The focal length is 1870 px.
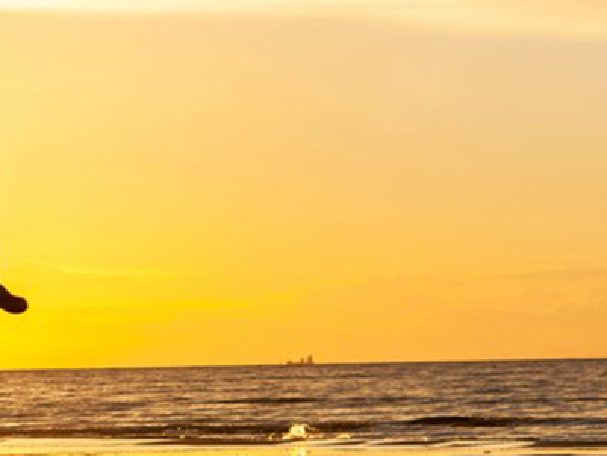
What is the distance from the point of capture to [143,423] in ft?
143

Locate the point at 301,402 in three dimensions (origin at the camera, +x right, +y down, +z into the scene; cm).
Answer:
(-7, 607, 6552)

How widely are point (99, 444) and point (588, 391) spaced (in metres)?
47.2

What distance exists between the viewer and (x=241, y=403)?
214 feet

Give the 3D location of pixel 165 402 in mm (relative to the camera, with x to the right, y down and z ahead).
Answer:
(-4940, 6261, 67048)

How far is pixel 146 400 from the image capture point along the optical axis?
69650 millimetres

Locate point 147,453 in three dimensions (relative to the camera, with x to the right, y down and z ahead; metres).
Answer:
(-2.13, 3.09, 25.56)

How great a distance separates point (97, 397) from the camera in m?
75.5

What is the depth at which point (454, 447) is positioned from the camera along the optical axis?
29.8 m

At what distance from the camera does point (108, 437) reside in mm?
33756

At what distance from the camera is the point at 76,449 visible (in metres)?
27.1

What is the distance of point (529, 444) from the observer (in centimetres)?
3171

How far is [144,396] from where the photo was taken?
7818 centimetres
